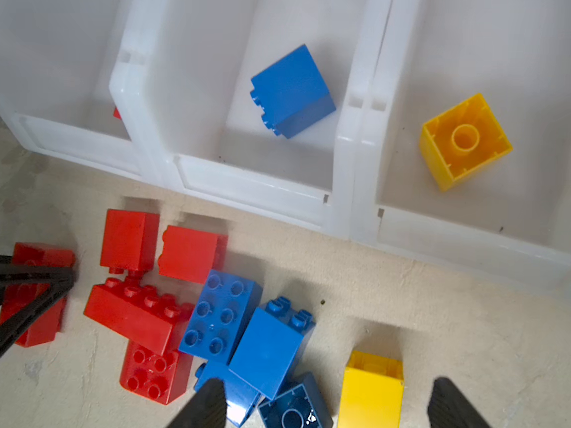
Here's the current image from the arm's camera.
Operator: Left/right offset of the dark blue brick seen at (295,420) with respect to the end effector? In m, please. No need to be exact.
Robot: Something like 0.02 m to the left.
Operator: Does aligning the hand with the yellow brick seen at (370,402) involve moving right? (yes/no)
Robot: Yes
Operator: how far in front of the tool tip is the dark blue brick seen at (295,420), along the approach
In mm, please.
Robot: Estimated 63 mm.
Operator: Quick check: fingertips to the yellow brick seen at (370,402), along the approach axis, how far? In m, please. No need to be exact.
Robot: About 0.05 m, forward only.
